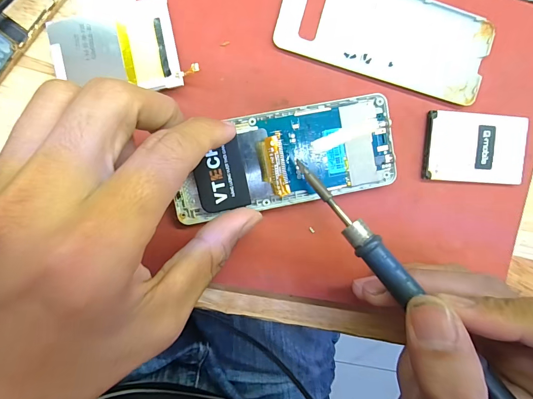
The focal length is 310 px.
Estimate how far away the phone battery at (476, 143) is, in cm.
18.2
